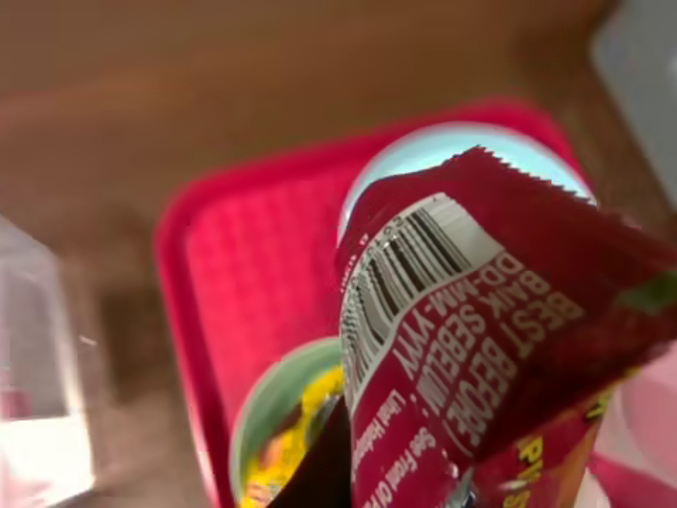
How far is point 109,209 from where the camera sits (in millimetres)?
324

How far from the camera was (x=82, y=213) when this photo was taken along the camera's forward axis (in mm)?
323

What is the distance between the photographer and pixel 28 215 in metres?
0.324

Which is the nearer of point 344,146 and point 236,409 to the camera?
point 236,409

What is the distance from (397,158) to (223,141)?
0.127m

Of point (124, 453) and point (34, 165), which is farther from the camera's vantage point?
point (34, 165)

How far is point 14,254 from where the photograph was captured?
10.46 inches

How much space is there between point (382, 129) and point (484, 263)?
0.974ft

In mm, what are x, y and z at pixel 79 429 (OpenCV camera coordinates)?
(-151, 103, 278)

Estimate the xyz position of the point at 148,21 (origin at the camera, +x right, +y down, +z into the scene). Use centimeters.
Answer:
(-14.6, -17.9, 36.2)

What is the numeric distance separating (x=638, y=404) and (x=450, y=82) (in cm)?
25.9

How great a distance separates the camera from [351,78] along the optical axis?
1.167ft

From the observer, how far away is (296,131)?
34.2 centimetres

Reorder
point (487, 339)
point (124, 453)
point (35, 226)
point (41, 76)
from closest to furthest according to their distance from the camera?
point (487, 339) → point (124, 453) → point (35, 226) → point (41, 76)

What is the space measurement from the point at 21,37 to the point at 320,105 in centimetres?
22.7

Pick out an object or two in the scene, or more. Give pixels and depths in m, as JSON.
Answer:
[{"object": "red snack wrapper", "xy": [485, 325], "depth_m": 0.048}]

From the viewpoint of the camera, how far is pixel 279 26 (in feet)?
1.211

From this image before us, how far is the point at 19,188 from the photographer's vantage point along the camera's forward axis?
32.9 centimetres
